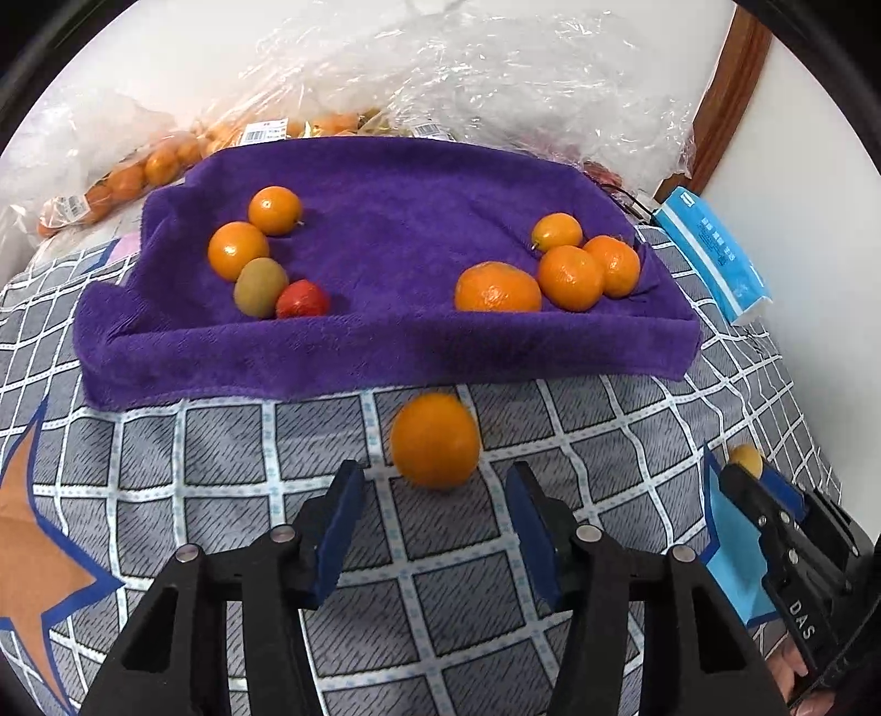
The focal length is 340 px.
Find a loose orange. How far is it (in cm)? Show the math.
Location: (435, 439)
Endpoints: (419, 395), (448, 489)
Size in the image = √((448 − 419)² + (489 − 395)²) = 98 px
True size ≈ 3.5 cm
Distance from the camera = focal length × true size / size in the image = 340 × 3.5 / 98 = 12.1 cm
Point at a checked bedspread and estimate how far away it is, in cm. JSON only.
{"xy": [221, 441], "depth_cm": 11.7}
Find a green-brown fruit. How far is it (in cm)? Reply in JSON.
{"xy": [260, 287], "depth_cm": 13.3}
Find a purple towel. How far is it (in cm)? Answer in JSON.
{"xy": [386, 353], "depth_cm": 12.9}
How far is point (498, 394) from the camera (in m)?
0.156
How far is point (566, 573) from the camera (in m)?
0.065
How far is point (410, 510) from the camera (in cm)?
12.1
